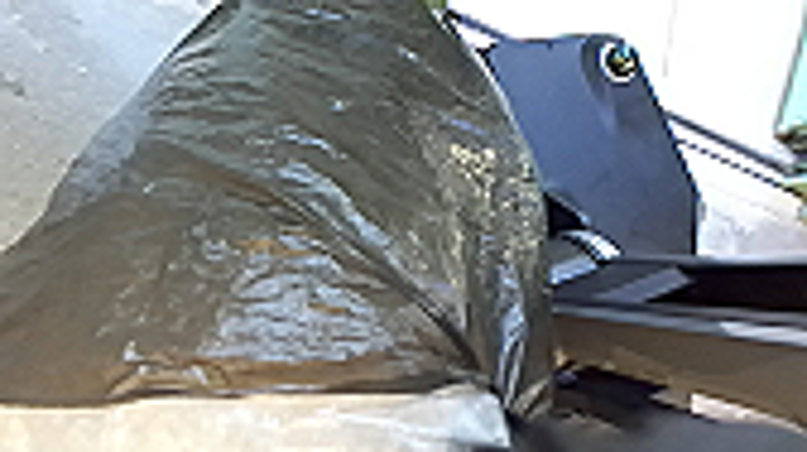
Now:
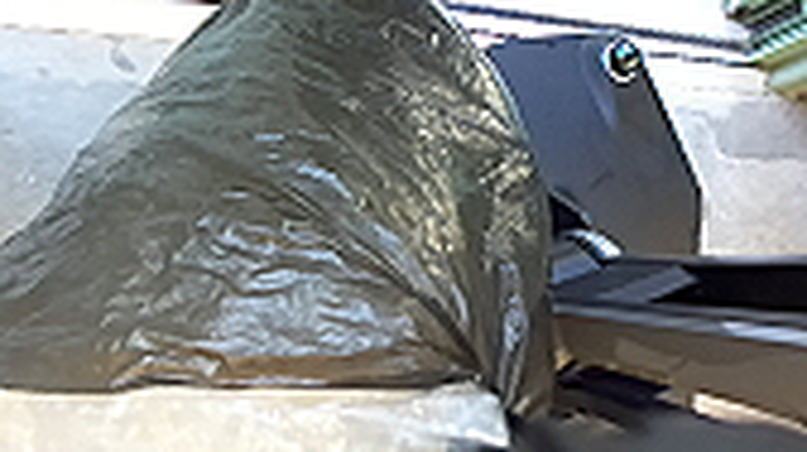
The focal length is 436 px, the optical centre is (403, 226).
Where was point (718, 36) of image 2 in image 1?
[760, 151]
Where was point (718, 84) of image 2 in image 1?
[751, 197]
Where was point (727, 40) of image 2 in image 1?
[770, 160]
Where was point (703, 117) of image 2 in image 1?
[729, 224]
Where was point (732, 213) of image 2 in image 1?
hidden
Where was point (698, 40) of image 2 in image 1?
[742, 151]
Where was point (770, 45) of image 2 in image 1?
out of view
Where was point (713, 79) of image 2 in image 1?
[747, 191]
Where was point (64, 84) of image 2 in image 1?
out of view
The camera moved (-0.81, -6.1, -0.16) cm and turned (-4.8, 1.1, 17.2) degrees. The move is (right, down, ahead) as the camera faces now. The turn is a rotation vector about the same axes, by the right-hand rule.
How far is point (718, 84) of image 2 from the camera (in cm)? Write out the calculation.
In image 1: (751, 197)
Lens distortion: small
Without the rotation = (751, 197) rotated by (4.8, -1.1, -17.2) degrees = (714, 60)
Disparity in y = 60 - 84 = -24 px
Pixels from centre = 60 - 226 = -166 px
Depth = (focal length * move down - pixels from centre * move ahead) / disparity = (436 * (-6.1) - (-166) * (-0.16)) / (-24) = (-2659.6 - 26.56) / (-24) = -2686.16 / (-24) = 111.9 cm
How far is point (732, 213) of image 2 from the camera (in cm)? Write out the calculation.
In image 1: hidden, so can't triangulate
Depth by eye ≈ 108.2 cm
